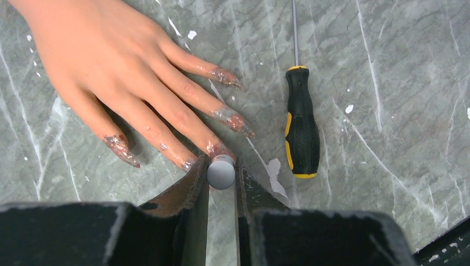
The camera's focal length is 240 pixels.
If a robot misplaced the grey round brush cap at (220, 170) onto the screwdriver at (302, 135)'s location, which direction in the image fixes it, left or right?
left
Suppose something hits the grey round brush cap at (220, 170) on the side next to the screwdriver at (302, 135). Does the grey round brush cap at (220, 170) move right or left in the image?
left
